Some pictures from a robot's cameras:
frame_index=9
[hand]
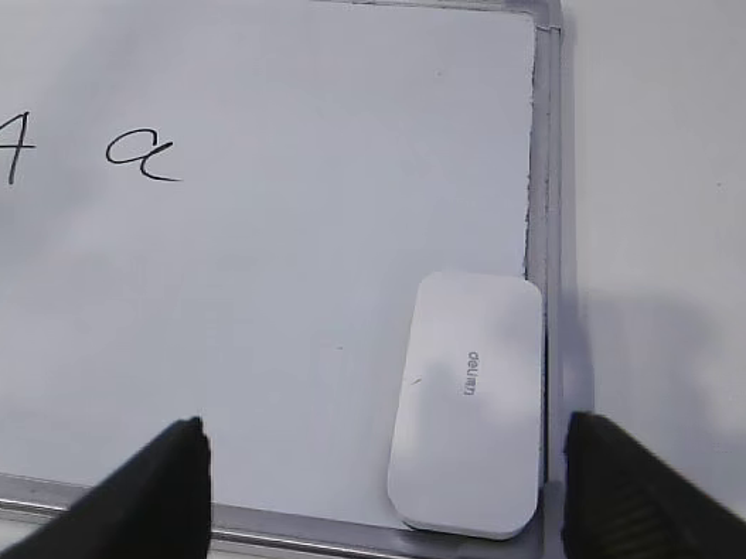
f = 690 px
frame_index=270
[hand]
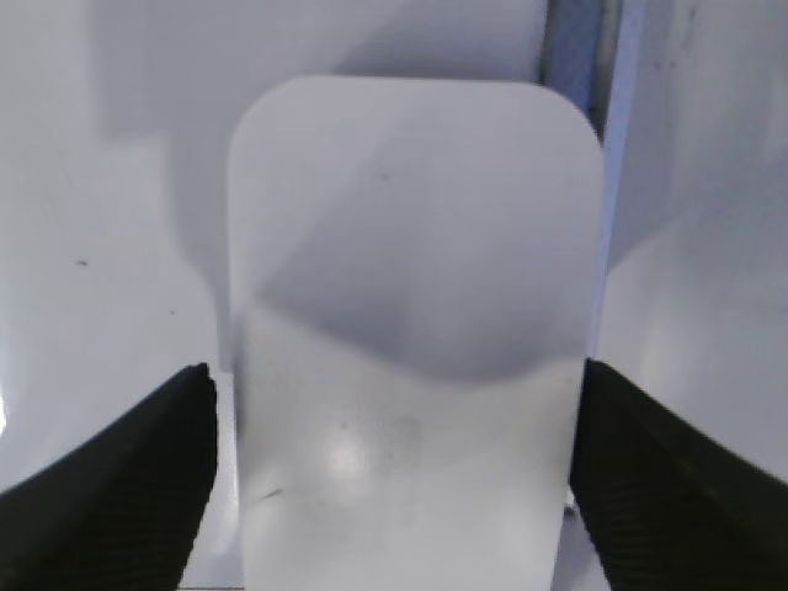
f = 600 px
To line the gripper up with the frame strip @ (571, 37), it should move 4 cm to the right and 7 cm up.
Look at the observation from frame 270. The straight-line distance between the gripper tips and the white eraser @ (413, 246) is 4 cm.
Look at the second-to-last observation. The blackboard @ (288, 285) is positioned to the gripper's left.
